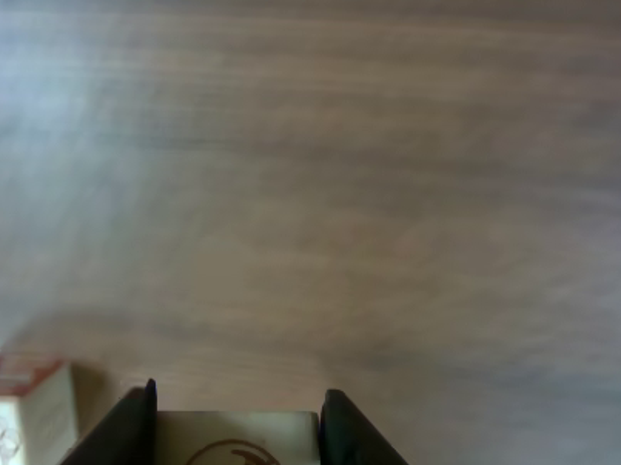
What distance separates point (x=446, y=447) from the camera in m? Answer in JSON. Answer: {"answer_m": 0.163}
Camera-to-point (x=575, y=70) range in m? Answer in JSON. Answer: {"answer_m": 0.143}
Point (x=13, y=220) is how far from the camera in m? Answer in JSON. Answer: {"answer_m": 0.154}
Quick one: depth of point (x=574, y=39) in m? Answer in JSON. Answer: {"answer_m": 0.141}
Could you estimate how far point (x=33, y=411) is from the camera in m? Answer in JSON. Answer: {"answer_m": 0.139}
What is the distance between the camera and point (x=595, y=117) in m? Answer in JSON. Answer: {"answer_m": 0.145}
How far away from the viewer does point (x=34, y=123) sit in m? Answer in JSON. Answer: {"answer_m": 0.148}
Give me the direct distance from point (x=595, y=117) to point (x=13, y=220). (in m) Answer in JSON. Answer: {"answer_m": 0.176}
